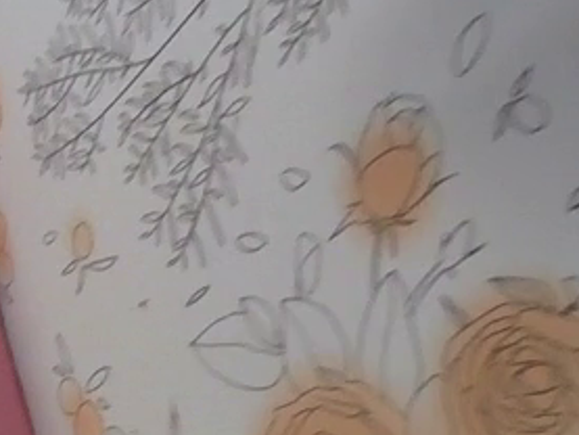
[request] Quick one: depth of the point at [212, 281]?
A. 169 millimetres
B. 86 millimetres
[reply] A
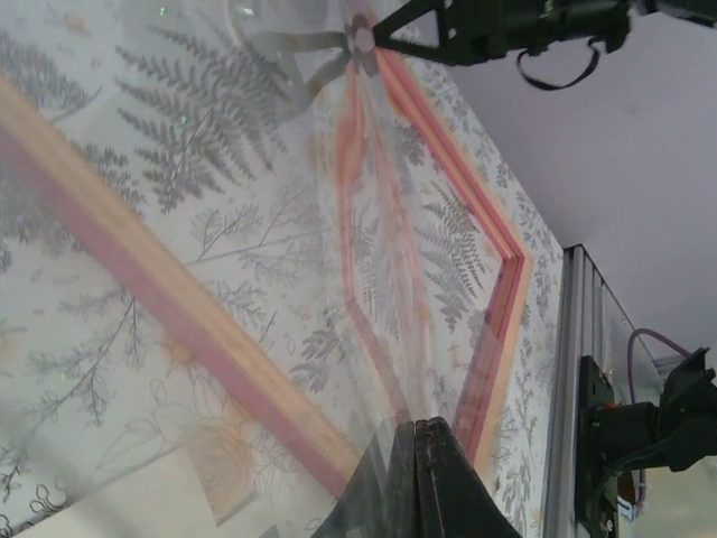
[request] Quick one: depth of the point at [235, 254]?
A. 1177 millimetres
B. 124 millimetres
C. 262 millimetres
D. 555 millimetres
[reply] C
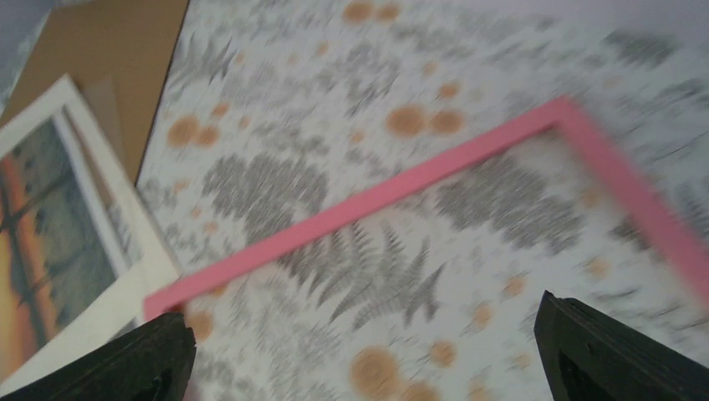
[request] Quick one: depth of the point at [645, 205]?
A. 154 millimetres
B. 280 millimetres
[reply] B
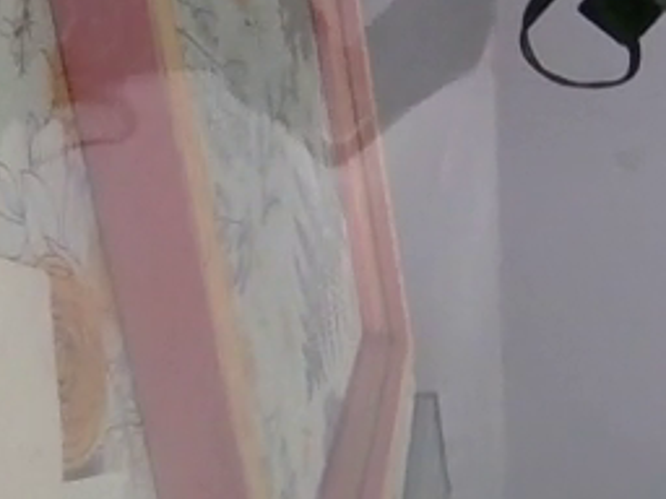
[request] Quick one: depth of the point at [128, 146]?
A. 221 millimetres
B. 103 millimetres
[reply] A
